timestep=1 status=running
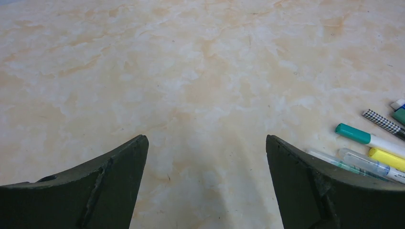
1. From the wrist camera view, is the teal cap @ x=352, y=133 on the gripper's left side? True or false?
false
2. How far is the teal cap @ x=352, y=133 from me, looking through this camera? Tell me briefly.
Its depth is about 21.2 cm.
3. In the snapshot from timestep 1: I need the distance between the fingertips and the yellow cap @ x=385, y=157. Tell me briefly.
approx 18.7 cm
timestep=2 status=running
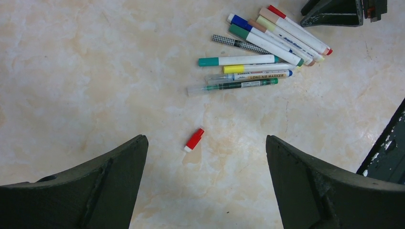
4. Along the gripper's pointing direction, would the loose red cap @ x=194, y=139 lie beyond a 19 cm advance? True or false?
false
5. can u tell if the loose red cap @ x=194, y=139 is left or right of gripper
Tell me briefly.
The answer is left.
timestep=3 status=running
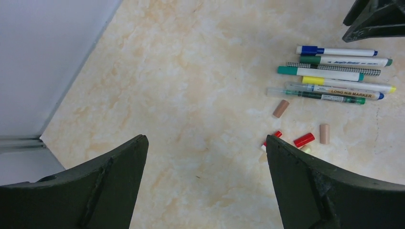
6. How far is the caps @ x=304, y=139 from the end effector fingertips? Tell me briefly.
approx 23.4 cm
